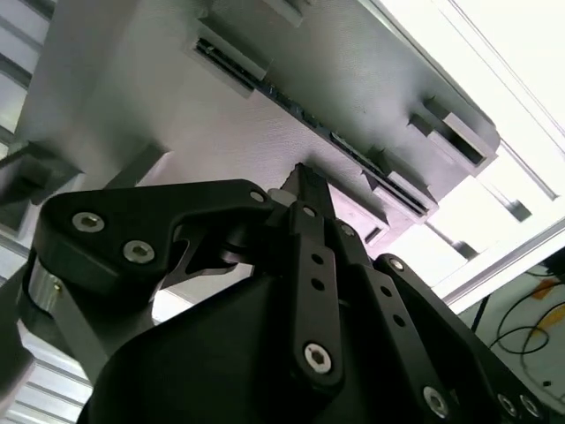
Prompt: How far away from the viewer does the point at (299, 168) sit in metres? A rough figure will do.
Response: 0.17m

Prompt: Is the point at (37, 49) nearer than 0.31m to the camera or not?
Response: yes

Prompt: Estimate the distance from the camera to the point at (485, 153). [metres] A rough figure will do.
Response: 0.16m

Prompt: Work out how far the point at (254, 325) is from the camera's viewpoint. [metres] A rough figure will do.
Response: 0.08m

